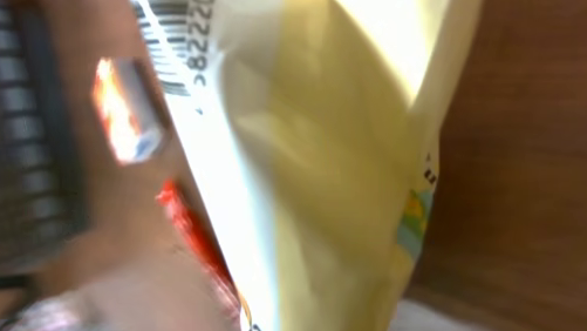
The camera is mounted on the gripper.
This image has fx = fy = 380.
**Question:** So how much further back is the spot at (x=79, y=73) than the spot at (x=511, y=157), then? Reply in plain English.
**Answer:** The front-to-back separation from the spot at (x=511, y=157) back to the spot at (x=79, y=73) is 316 millimeters.

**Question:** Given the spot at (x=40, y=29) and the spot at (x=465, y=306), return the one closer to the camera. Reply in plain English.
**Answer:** Weighing the spot at (x=40, y=29) against the spot at (x=465, y=306) for camera distance, the nearer is the spot at (x=465, y=306).

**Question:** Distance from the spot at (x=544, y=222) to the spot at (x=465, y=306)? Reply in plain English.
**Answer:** Measured in 3D, the distance from the spot at (x=465, y=306) to the spot at (x=544, y=222) is 51 millimeters.

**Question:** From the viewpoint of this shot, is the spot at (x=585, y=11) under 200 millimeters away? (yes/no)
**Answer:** yes

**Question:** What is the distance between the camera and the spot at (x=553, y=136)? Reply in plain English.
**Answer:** The distance between the lens and the spot at (x=553, y=136) is 112 millimeters.

